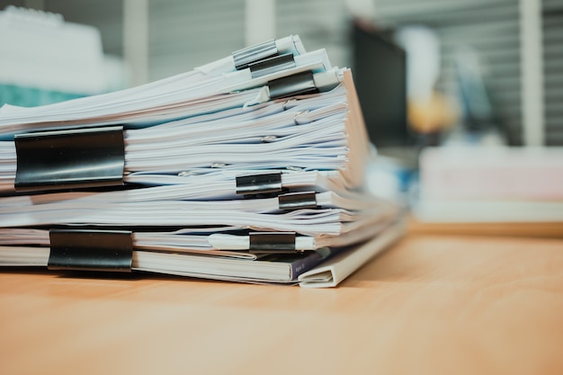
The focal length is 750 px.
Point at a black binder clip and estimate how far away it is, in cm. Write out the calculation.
Location: (70, 159)
Endpoints: (17, 165), (124, 153)
Size in pixels = sqrt((124 - 17)^2 + (165 - 153)^2) = 108 px
Actual size: about 5.0 cm
Depth = focal length * actual size / size in pixels = 750 * 5.0 / 108 = 34.7 cm
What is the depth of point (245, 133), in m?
0.339
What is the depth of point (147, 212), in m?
0.343
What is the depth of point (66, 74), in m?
0.463
